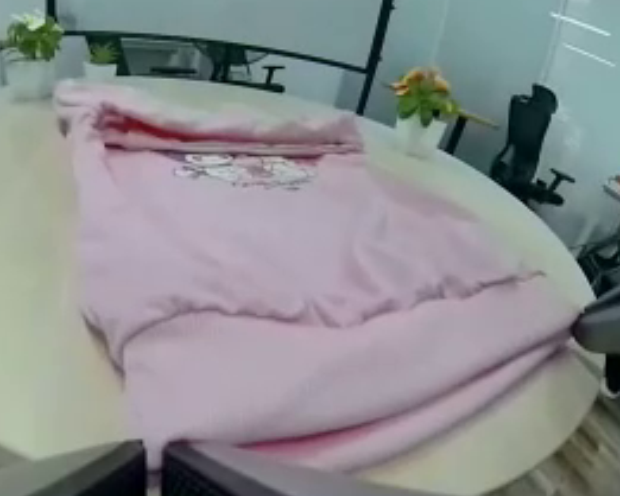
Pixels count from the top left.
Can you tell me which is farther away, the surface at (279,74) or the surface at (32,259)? surface at (279,74)
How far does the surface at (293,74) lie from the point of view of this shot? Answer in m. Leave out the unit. 4.16
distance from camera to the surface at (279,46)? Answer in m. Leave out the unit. 1.28
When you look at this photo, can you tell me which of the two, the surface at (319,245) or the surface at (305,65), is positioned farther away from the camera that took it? surface at (305,65)
